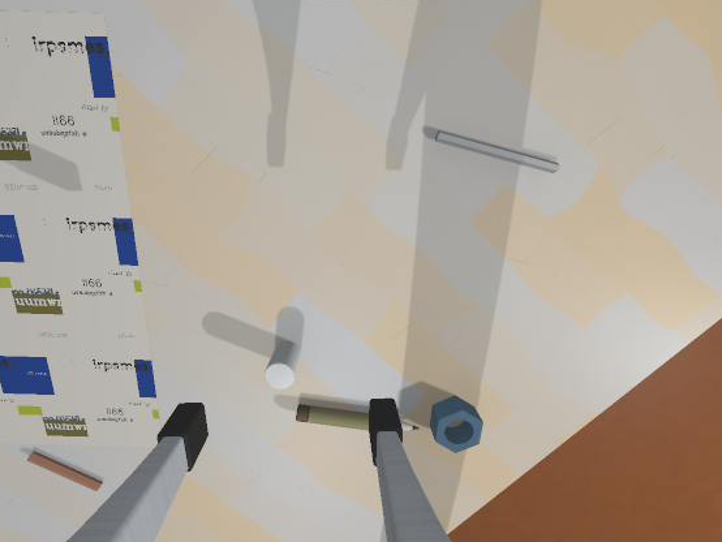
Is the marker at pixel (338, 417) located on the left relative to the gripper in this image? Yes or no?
no
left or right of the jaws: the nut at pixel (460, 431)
Right for the nut at pixel (460, 431).
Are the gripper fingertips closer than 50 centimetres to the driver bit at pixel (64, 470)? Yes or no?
yes
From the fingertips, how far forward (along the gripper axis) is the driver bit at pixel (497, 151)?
10.2 centimetres forward.
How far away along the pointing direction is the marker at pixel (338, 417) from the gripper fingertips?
Roughly 9.7 centimetres.
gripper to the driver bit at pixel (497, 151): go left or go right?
Right for the driver bit at pixel (497, 151).
